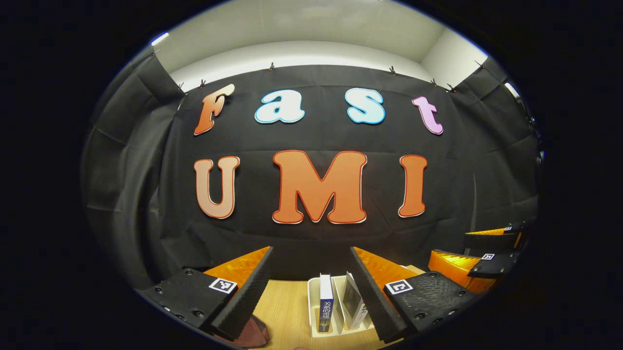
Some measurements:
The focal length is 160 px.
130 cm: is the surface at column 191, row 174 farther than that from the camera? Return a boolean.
False
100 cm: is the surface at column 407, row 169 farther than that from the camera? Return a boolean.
False
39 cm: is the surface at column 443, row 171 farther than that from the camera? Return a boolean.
True
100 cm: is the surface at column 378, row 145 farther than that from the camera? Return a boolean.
False
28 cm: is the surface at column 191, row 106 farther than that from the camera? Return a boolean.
True
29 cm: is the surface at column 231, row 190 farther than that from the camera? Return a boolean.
True
